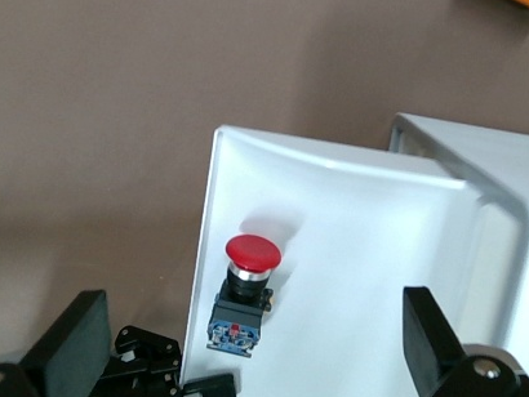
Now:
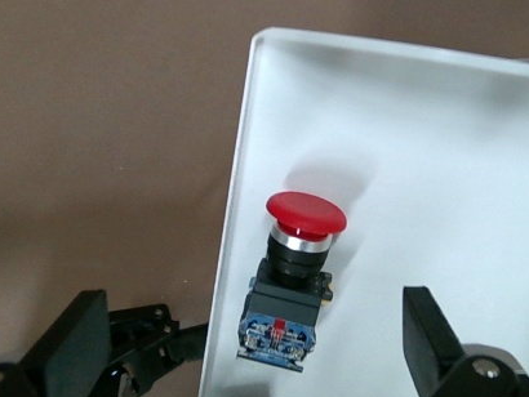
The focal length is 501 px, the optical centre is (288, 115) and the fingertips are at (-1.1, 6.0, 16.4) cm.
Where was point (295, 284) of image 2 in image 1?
[245, 300]
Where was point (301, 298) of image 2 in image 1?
[249, 310]
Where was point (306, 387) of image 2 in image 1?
[255, 367]
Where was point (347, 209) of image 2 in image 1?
[283, 246]
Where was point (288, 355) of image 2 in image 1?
[241, 346]
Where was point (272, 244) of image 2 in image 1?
[230, 274]
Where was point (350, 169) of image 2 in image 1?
[285, 219]
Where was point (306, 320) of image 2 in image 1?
[253, 324]
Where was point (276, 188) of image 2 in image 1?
[234, 232]
